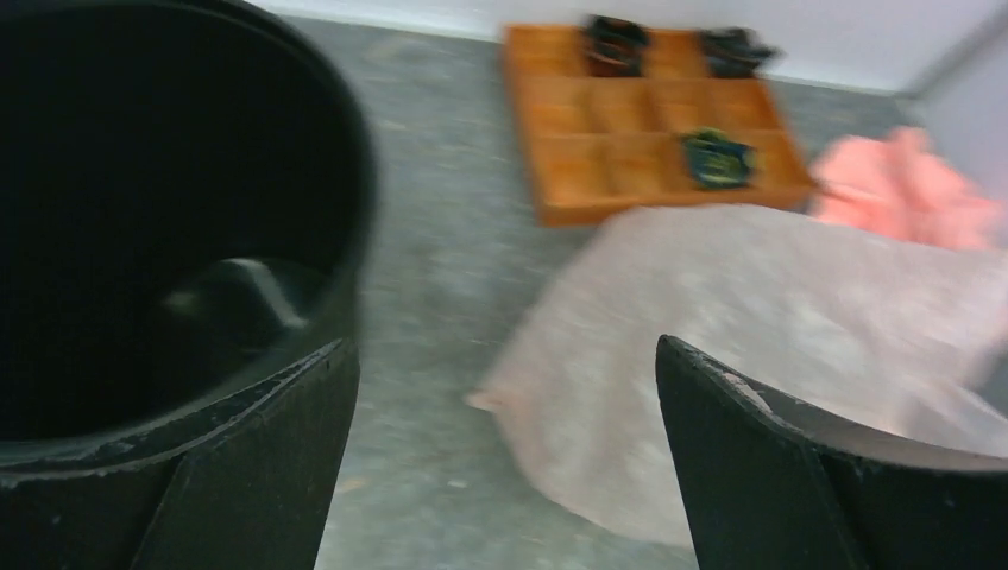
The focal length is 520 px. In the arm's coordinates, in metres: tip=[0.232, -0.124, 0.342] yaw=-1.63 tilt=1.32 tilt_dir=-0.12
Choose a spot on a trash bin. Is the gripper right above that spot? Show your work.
Trash bin: at (187, 163)
Going straight down, the gripper lands at: (422, 467)
Error right in the picture ≈ -0.190 m
Error up in the picture ≈ 0.190 m
Picture right, in the arm's axes = (cos(yaw), sin(yaw)) = (cos(-1.63), sin(-1.63)) = (-0.059, -0.998)
Picture up, in the arm's axes = (-sin(yaw), cos(yaw)) = (0.998, -0.059)
Move = error right · picture right + error up · picture up = -0.190 · (-0.059, -0.998) + 0.190 · (0.998, -0.059) = (0.201, 0.178) m
Target = tip + move = (0.232, -0.124) + (0.201, 0.178) = (0.433, 0.054) m
Distance to move = √(0.201² + 0.178²) = 0.268 m
Lined up (within 0.02 m)? 0.268 ≥ 0.02, so no
